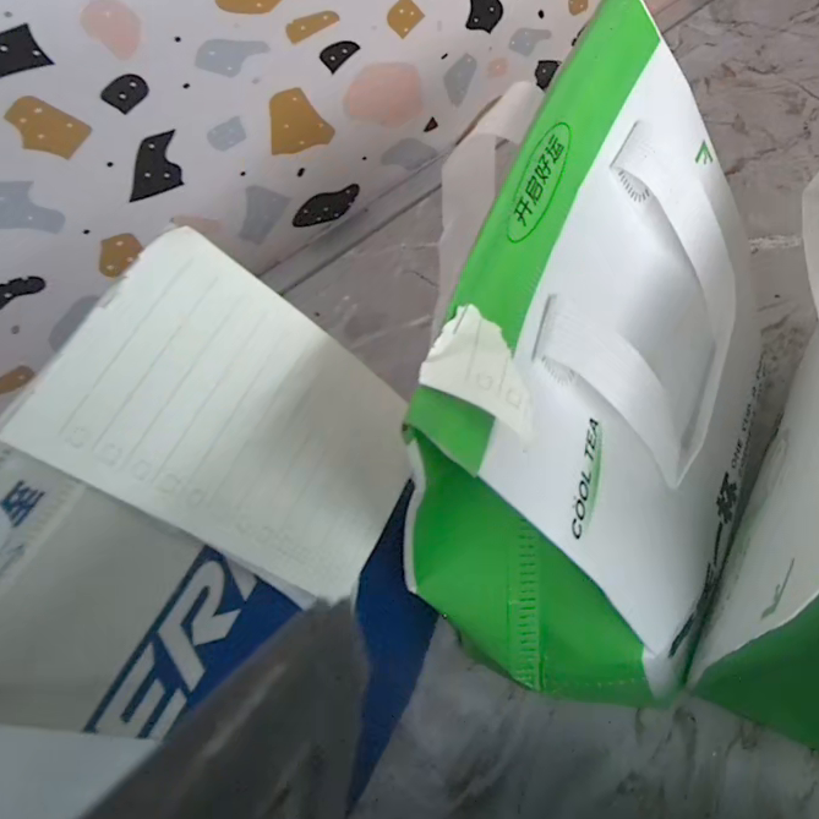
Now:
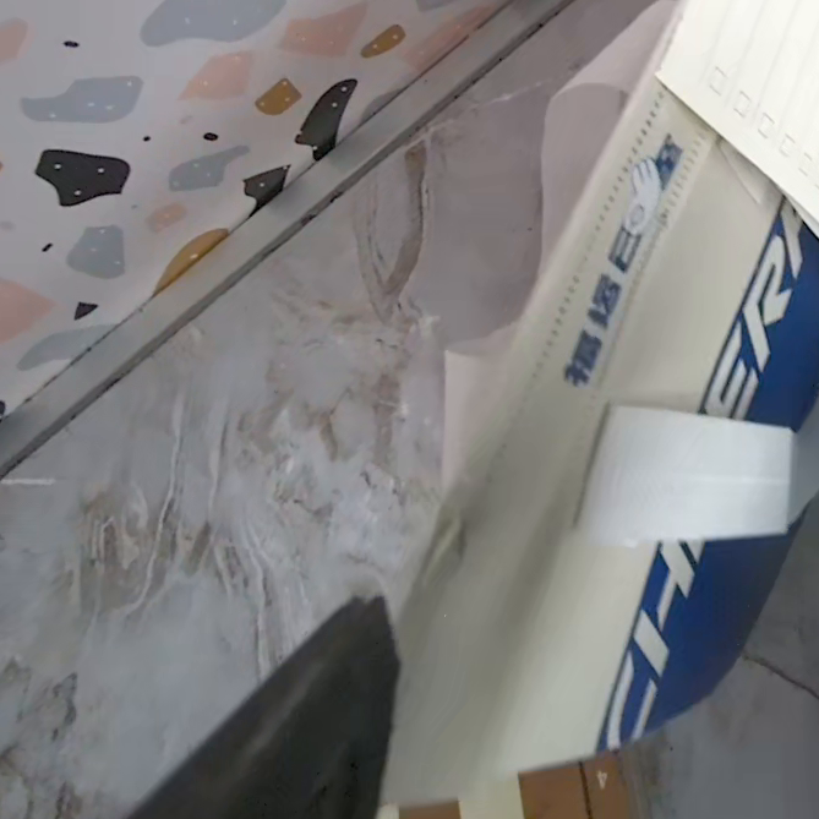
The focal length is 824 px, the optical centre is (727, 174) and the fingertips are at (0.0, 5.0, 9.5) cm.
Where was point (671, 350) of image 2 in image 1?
[30, 668]
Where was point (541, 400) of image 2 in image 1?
out of view
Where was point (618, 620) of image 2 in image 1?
out of view
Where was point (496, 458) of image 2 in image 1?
out of view
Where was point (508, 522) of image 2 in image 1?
out of view
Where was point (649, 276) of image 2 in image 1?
out of view
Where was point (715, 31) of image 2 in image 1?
[79, 399]
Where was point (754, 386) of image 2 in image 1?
[180, 703]
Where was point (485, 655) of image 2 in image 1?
out of view
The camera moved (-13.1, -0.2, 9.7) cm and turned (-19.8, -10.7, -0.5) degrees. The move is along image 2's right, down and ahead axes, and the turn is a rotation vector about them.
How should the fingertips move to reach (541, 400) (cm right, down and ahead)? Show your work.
In image 1: out of view, so can't triangulate
Depth ≈ 15.0 cm
Right of the camera ≈ -3.4 cm
Down from the camera ≈ 3.8 cm
From the fingertips = (right, down, depth) - fingertips = (-3.4, 3.8, 15.0) - (0.0, 5.0, 9.5) = (-3.4, -1.2, 5.5) cm
Between the fingers? no
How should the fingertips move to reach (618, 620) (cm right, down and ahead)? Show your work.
In image 1: out of view, so can't triangulate
Depth ≈ 18.5 cm
Right of the camera ≈ -2.4 cm
Down from the camera ≈ 9.3 cm
From the fingertips = (right, down, depth) - fingertips = (-2.4, 9.3, 18.5) - (0.0, 5.0, 9.5) = (-2.4, 4.3, 9.0) cm
Between the fingers? no
